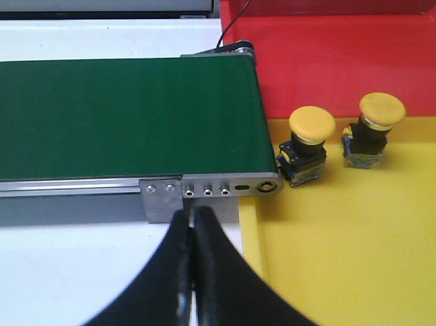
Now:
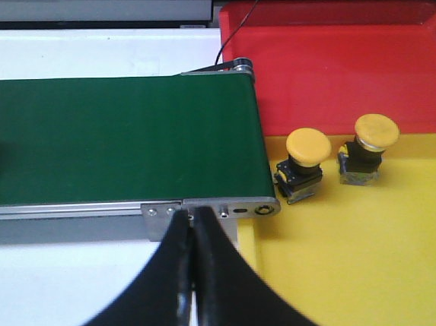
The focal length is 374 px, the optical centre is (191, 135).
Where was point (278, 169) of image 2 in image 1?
[281, 149]
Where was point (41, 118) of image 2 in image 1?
[37, 97]
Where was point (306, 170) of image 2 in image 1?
[309, 149]
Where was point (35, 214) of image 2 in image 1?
[29, 191]
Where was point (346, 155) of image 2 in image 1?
[350, 136]
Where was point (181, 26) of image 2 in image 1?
[181, 17]
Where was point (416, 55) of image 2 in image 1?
[419, 43]
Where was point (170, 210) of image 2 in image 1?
[170, 186]
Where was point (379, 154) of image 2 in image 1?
[384, 134]
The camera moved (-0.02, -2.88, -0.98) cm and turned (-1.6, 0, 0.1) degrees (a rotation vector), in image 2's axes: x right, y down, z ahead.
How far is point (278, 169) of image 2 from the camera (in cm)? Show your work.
Match in image 1: (281, 149)
Lens distortion: small
Without the rotation = (281, 149) rotated by (1.6, 0, -0.1) degrees = (281, 138)
Shift in y = 138 - 169 = -31 px
Pixels from centre = 138 - 135 = 3 px
Depth = (focal length · move down - pixels from centre · move ahead) / shift = (374 · (-2.88) - 3 · (-0.98)) / (-31) = (-1077.12 - (-2.94)) / (-31) = -1074.18 / (-31) = 34.7 cm
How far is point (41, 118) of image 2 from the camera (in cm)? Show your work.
Match in image 1: (37, 97)
Lens distortion: small
Without the rotation = (37, 97) rotated by (1.6, 0, -0.1) degrees = (36, 87)
Shift in y = 87 - 118 = -31 px
Pixels from centre = 87 - 135 = -48 px
Depth = (focal length · move down - pixels from centre · move ahead) / shift = (374 · (-2.88) - (-48) · (-0.98)) / (-31) = (-1077.12 - 47.04) / (-31) = -1124.16 / (-31) = 36.3 cm
